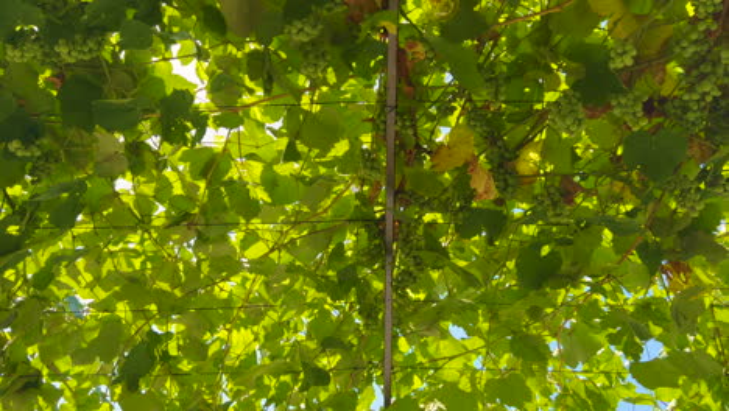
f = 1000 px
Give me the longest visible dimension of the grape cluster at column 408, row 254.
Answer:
0.5 ft
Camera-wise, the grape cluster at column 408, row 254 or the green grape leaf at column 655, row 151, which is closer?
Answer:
The green grape leaf
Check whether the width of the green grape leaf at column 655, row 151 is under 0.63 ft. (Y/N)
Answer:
Y
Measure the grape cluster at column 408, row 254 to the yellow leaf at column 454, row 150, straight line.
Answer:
1.2 ft
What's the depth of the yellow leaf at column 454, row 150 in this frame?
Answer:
7.1 ft
